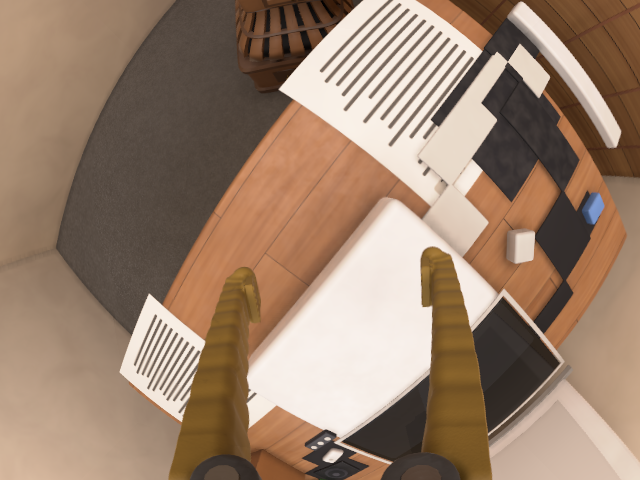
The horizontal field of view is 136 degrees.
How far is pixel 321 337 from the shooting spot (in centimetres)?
53.1

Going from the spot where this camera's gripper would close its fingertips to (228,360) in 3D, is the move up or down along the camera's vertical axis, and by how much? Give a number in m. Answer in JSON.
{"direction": "down", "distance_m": 0.018}

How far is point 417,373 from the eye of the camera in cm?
53.8

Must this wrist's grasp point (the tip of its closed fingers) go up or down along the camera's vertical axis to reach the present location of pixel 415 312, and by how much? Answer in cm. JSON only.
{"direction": "down", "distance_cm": 11.2}

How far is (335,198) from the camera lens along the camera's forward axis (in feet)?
1.975

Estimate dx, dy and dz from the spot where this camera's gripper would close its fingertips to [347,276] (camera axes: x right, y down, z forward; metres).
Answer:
(0.035, 0.034, 0.270)

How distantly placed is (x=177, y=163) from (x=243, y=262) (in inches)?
41.43

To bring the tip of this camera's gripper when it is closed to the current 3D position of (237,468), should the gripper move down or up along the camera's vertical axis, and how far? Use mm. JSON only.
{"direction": "down", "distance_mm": 21}

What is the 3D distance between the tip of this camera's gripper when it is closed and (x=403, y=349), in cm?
39.2

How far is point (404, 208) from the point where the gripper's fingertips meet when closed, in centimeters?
29.4

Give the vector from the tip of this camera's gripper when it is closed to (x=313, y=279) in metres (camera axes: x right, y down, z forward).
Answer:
(-0.032, 0.061, 0.413)

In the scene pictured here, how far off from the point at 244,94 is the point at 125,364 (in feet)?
4.519

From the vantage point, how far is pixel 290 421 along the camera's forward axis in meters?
0.752

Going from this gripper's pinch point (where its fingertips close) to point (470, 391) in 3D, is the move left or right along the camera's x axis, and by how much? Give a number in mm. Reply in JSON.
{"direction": "right", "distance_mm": 31}

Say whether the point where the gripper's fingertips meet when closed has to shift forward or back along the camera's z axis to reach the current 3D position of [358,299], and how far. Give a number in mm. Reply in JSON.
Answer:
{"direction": "forward", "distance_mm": 278}

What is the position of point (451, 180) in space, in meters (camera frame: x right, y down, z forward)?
(0.303, -0.137, 0.563)

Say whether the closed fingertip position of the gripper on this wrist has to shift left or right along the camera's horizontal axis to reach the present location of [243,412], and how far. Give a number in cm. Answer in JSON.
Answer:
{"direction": "left", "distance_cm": 4.7}

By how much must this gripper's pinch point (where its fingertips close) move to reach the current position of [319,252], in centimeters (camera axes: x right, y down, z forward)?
(-1.7, -0.5, 39.8)

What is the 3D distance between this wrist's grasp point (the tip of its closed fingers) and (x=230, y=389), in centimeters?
15.4

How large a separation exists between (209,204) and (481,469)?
150.5 centimetres
